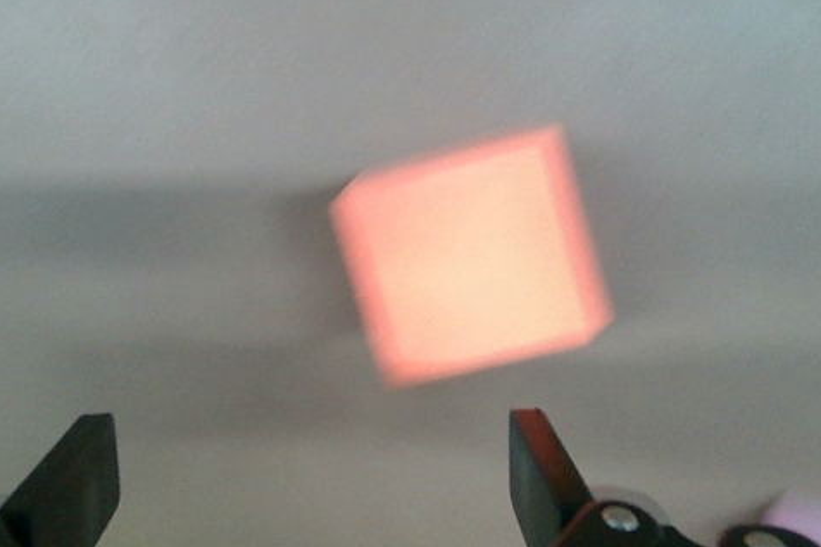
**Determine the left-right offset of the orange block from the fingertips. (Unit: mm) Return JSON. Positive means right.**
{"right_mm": 41}

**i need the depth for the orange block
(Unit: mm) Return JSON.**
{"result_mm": 184}

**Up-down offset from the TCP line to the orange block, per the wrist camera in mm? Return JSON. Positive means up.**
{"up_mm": 38}

